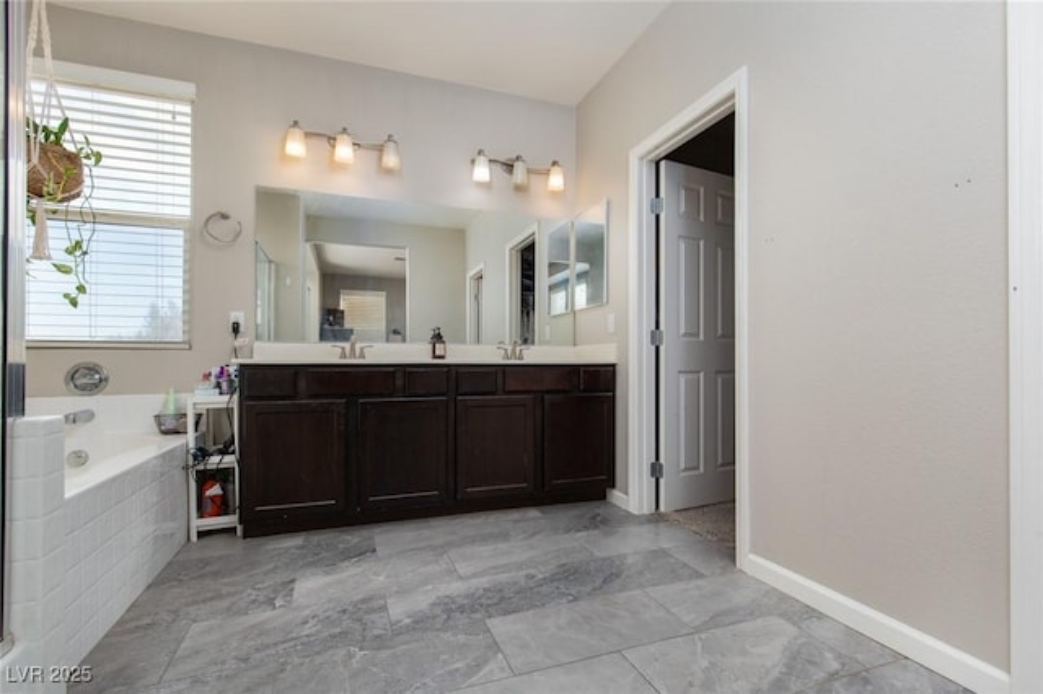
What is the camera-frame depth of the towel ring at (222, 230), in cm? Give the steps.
Edge pixels: (201, 228), (243, 228)
True size across the view ≈ 24.0 cm
Apparent size = 243 − 201 = 42 px
Focal length ≈ 470 px
Distance = focal length × true size / apparent size = 470 × 24.0 / 42 = 268.6 cm
